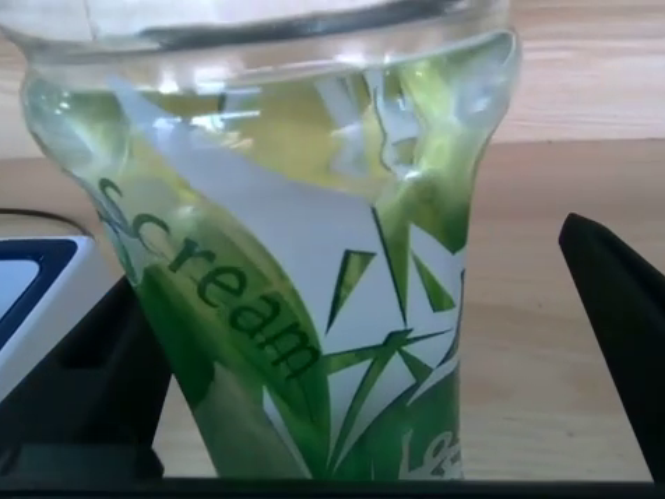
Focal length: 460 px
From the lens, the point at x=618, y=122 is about 38.9 cm away.
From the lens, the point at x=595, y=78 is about 37.3 cm away.
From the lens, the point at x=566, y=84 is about 37.8 cm away.
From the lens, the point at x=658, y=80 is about 36.7 cm away.
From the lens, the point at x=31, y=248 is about 19.3 cm away.
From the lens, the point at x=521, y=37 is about 36.3 cm away.
